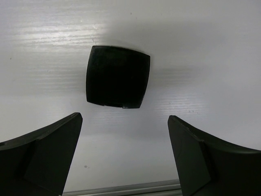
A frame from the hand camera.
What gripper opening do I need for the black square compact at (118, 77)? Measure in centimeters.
~6.7 cm

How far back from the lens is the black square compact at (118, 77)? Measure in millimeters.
~173 mm

